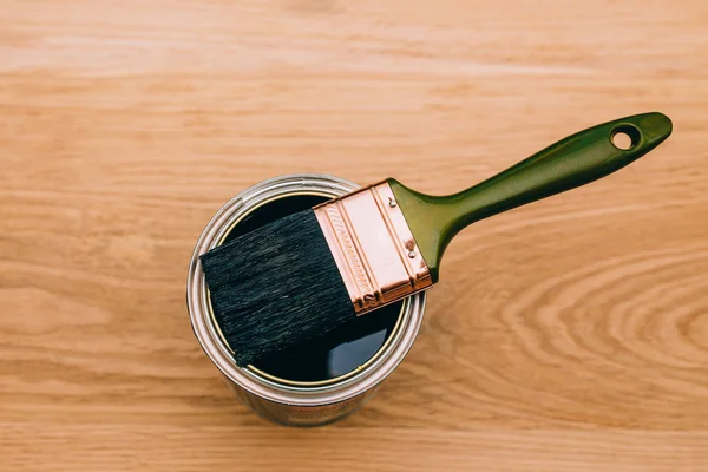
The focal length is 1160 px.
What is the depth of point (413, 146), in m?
0.65
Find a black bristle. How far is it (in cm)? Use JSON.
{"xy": [276, 287], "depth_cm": 52.8}
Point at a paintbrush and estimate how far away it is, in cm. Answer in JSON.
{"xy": [385, 241], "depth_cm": 52.7}
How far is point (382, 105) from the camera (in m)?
0.66
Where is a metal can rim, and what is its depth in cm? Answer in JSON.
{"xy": [224, 351], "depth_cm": 53.2}
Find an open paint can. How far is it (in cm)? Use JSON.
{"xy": [312, 362], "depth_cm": 54.3}
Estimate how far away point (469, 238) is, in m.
0.64
